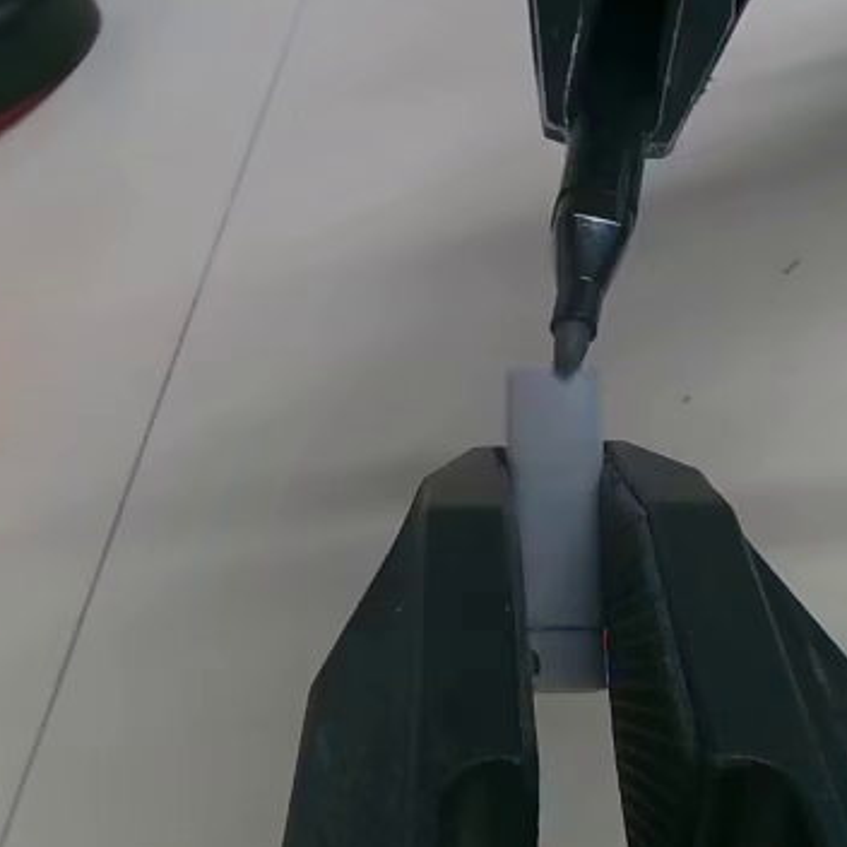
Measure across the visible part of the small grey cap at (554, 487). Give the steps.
True span ≈ 3.0 cm
Opposite edges: (553, 374), (557, 691)
Span in pixels = √((557 - 553)² + (691 - 374)²) = 317 px
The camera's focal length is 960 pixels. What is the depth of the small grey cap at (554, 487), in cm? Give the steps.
Distance = focal length · true span / span in pixels = 960 · 3.0 / 317 = 9.1 cm
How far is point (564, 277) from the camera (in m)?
0.100
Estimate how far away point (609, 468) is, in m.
0.090
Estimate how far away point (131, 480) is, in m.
0.260
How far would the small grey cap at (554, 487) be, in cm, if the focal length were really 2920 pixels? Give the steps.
Distance = focal length · true span / span in pixels = 2920 · 3.0 / 317 = 27.6 cm
